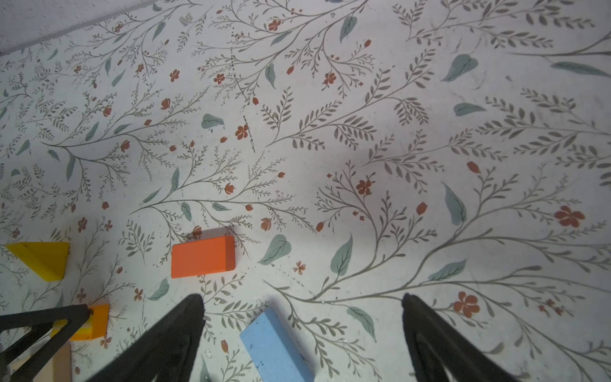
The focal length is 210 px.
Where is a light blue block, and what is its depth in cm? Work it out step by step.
Position in the image: (274, 350)
Edges: (254, 364), (294, 342)
Apparent span = sqrt((294 - 254)**2 + (364 - 342)**2) = 46 px
True span ~ 3.4 cm
Distance from the camera = focal length * true span / apparent span = 210 * 3.4 / 46 = 15.5 cm
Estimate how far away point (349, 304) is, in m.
0.17
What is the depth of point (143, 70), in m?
0.31
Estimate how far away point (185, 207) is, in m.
0.23
